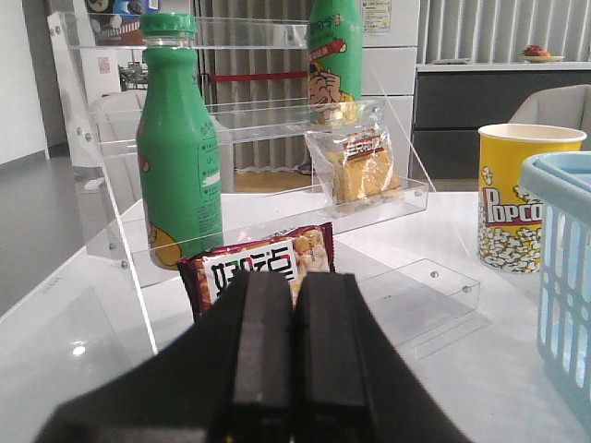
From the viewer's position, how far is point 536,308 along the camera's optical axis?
0.507 m

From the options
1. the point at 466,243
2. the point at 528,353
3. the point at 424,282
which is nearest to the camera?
the point at 528,353

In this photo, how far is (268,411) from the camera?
7.1cm

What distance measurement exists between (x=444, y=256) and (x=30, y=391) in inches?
20.06

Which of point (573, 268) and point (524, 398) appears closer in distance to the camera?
point (573, 268)

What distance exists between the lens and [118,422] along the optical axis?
0.202ft

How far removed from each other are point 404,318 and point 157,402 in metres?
0.455

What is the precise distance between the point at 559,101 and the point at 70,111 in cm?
159.0

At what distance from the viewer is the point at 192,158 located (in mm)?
360

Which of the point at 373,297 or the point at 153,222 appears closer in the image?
the point at 153,222

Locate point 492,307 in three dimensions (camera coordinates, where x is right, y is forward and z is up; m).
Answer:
(0.219, 0.509, -0.119)

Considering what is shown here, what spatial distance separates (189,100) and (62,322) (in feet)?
0.981

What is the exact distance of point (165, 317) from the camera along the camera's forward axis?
0.498m

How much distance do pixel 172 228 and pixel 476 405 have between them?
0.285m

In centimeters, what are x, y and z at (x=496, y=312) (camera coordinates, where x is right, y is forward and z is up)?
(22.0, 50.0, -12.2)

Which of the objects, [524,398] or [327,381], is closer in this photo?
[327,381]

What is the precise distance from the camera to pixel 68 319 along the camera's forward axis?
0.496 m

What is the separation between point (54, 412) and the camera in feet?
0.203

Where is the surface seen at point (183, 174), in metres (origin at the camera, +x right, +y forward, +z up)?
(-0.090, 0.361, 0.021)

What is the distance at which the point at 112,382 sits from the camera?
0.230ft

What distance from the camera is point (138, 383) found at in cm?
7.1

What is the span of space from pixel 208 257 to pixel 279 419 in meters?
0.287

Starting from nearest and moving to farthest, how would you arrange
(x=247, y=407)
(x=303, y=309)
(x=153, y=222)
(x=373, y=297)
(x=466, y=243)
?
(x=247, y=407) < (x=303, y=309) < (x=153, y=222) < (x=373, y=297) < (x=466, y=243)
